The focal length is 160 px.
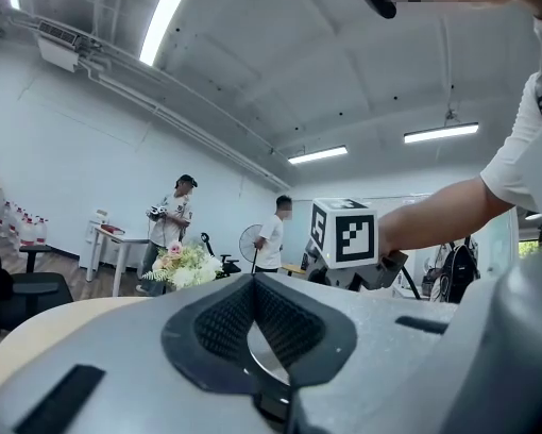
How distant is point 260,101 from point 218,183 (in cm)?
207.3

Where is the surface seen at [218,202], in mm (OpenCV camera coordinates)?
(-1207, -318, 3560)

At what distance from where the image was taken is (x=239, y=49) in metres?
1.74

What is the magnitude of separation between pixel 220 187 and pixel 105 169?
7.808 ft

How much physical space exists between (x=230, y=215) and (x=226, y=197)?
0.45 meters

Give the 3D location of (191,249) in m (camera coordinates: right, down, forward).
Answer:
(-0.205, 0.090, 0.392)

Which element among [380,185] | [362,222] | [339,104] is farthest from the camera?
[380,185]

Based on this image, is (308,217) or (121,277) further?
(308,217)

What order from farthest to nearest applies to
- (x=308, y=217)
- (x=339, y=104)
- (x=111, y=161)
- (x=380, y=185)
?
(x=308, y=217) → (x=380, y=185) → (x=339, y=104) → (x=111, y=161)

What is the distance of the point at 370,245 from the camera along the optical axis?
0.597 ft

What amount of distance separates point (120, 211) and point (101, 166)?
2.773 ft

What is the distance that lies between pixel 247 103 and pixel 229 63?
37.63 inches

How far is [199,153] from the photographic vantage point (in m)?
3.15

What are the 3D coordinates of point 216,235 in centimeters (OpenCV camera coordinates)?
(-123.3, 44.3, 353.7)

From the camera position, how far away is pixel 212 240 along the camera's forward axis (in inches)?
136.09

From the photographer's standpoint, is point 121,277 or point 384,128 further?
point 384,128

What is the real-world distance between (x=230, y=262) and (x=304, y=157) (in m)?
2.62

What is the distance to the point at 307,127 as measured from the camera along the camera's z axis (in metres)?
3.43

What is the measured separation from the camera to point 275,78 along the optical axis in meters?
2.15

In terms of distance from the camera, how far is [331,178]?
13.492 feet

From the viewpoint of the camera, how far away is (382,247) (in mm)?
231

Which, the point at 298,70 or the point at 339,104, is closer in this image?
the point at 298,70

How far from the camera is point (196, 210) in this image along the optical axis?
3.16m
